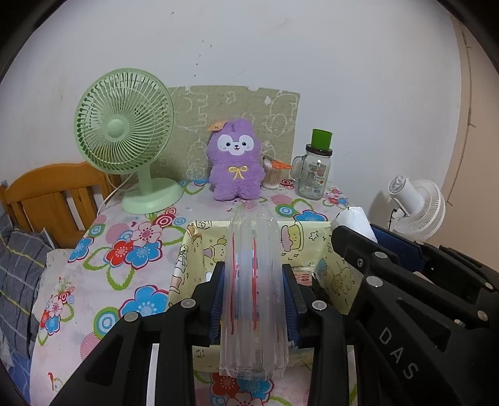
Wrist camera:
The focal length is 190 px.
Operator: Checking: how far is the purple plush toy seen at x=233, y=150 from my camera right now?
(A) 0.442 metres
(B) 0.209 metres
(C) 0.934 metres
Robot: A
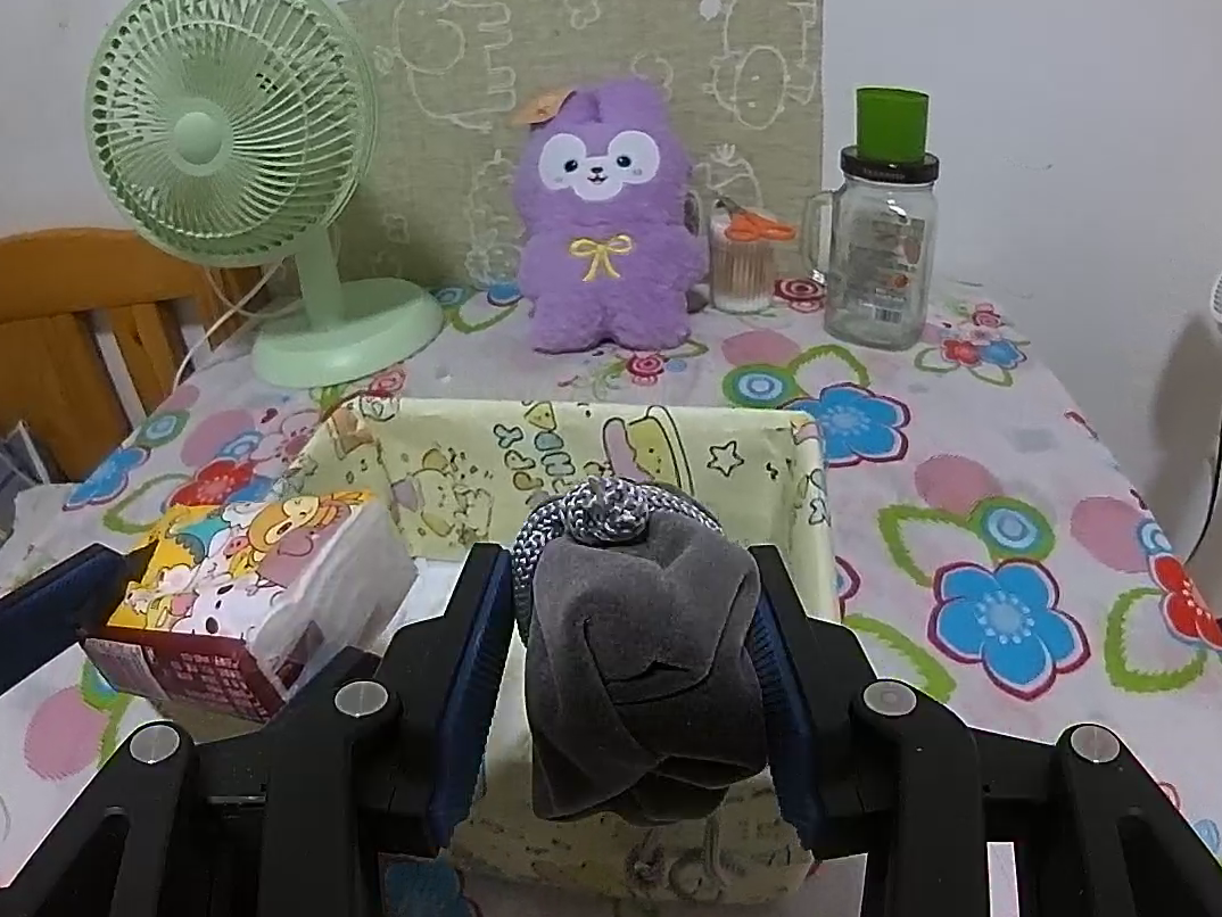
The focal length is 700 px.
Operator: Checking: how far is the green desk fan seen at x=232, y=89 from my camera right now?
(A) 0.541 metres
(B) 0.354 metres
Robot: B
